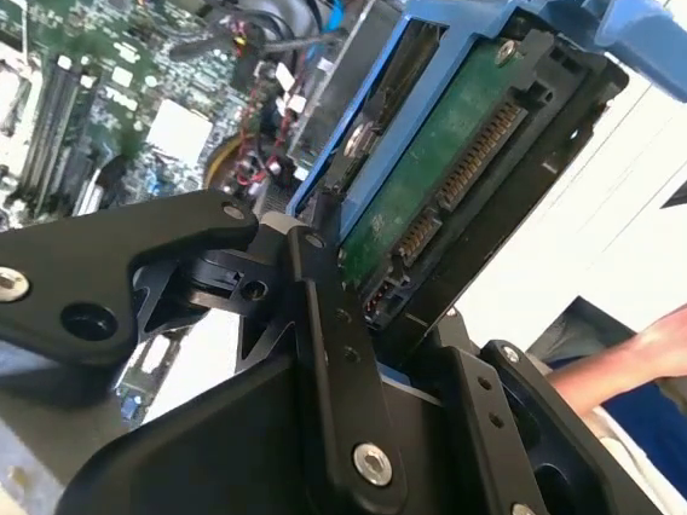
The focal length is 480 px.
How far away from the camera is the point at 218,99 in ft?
1.351

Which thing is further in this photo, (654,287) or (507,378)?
(654,287)

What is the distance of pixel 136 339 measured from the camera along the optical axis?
6.6 cm

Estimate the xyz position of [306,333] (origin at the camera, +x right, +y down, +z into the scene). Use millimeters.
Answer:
(-6, 13, 83)

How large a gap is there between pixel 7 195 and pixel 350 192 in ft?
1.464

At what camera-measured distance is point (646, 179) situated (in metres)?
0.483

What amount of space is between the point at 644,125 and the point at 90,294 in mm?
522

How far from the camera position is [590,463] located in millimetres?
88

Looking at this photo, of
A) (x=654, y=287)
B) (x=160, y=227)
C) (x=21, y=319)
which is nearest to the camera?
(x=21, y=319)

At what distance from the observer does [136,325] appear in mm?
67

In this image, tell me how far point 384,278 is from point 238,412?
1.92 inches

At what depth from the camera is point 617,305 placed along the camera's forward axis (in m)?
0.695

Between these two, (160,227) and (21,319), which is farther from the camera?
(160,227)

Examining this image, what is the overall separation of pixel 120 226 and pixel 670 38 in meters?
0.095

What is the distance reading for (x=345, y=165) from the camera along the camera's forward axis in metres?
0.152

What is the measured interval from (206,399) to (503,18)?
0.302 feet

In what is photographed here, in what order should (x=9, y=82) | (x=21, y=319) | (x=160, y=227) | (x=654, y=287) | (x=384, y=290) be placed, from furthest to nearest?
1. (x=654, y=287)
2. (x=9, y=82)
3. (x=384, y=290)
4. (x=160, y=227)
5. (x=21, y=319)

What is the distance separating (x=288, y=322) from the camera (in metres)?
0.092

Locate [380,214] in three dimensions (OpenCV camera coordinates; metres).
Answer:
(0.009, -0.011, 0.117)

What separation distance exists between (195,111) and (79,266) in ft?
1.225

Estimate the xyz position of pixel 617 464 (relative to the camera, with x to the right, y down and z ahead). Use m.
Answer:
(0.053, 0.040, 0.092)

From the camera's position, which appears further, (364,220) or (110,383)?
(364,220)

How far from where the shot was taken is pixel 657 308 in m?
0.709
